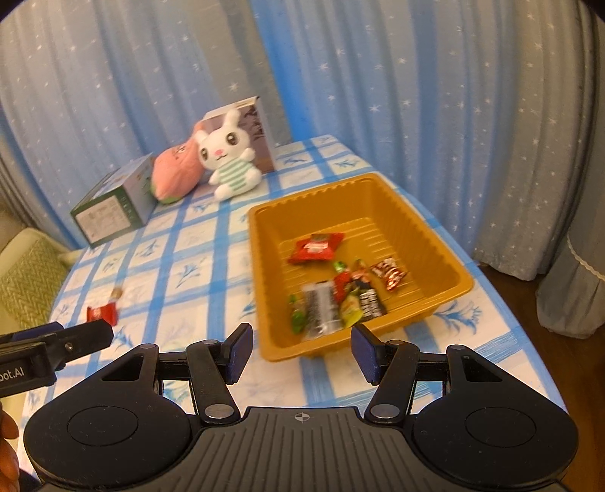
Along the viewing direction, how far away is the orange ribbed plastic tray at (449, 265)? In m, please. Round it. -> 0.27 meters.
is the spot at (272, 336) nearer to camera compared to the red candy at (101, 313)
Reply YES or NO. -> YES.
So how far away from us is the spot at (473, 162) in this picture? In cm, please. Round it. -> 83 centimeters.
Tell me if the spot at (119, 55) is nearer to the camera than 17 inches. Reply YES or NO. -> NO.
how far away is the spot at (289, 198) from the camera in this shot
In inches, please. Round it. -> 17 inches.
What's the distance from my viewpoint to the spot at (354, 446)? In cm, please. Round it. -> 5 centimeters.
